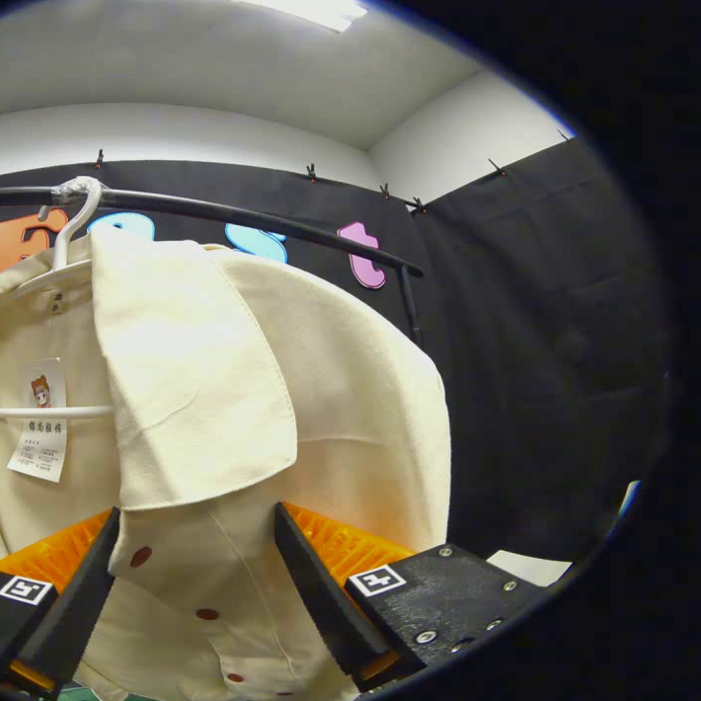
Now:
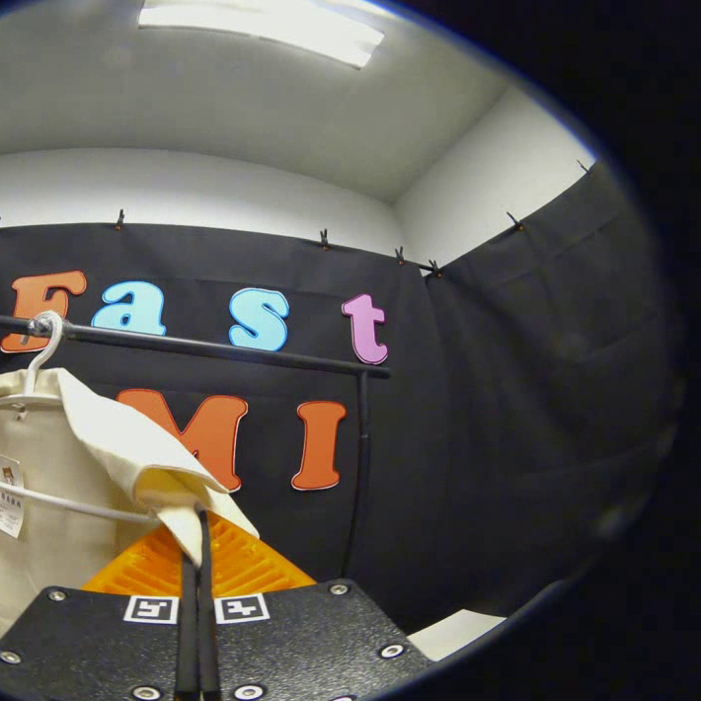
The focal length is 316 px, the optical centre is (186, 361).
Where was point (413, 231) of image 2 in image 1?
[391, 175]
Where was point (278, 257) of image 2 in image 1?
[269, 187]
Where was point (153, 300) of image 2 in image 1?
[144, 229]
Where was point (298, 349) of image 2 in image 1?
hidden
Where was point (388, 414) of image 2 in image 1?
hidden
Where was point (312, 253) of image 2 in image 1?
[301, 184]
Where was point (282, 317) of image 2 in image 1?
[281, 241]
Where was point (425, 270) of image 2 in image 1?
[410, 205]
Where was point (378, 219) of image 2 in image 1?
[357, 163]
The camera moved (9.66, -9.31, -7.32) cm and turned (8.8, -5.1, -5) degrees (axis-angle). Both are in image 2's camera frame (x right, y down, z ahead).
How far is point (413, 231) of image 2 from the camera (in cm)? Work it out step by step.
Same point in image 1: (391, 175)
Lens distortion: too large to triangulate
Estimated depth ≈ 186.2 cm
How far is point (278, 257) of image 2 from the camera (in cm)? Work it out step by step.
Same point in image 1: (269, 187)
Lens distortion: too large to triangulate
Estimated depth ≈ 115.6 cm
